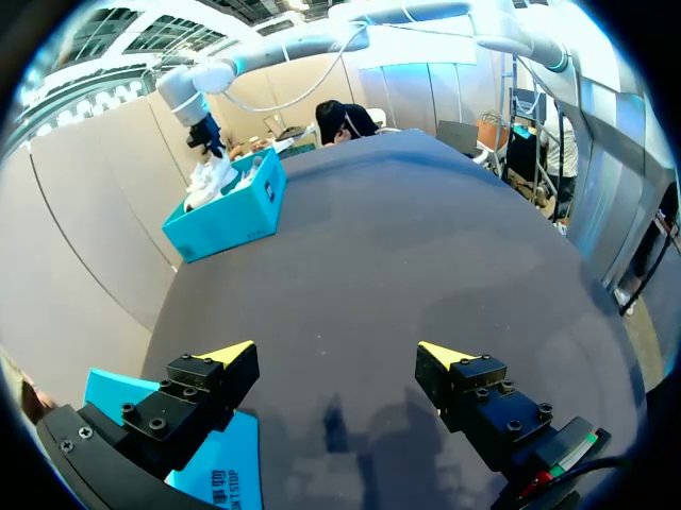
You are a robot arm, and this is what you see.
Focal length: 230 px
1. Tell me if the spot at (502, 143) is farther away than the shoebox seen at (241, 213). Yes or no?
Yes
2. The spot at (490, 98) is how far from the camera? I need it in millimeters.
Estimated at 1398 mm.
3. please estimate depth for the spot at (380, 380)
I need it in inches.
The camera is 9.7 in from the spot at (380, 380).
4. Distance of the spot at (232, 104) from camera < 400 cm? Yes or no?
Yes
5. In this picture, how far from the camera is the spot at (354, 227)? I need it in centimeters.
Its depth is about 47.4 cm.
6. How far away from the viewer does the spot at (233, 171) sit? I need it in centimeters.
It's 63.0 cm away.
